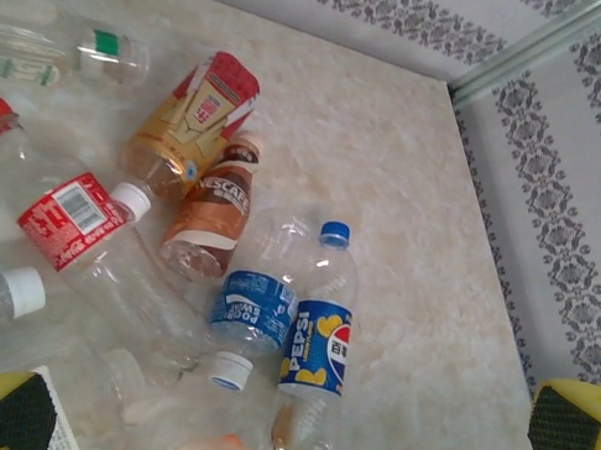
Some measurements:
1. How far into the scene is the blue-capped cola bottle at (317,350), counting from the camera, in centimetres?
Estimated at 42.1 centimetres.
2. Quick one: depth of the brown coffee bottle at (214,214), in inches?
I'd estimate 15.5 inches.
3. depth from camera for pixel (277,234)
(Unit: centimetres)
About 44.2 centimetres.
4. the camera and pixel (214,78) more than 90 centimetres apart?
no
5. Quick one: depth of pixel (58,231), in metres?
I'd say 0.321 metres.
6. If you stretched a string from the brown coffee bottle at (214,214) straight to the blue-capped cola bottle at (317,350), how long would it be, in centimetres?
Estimated: 14.6 centimetres.
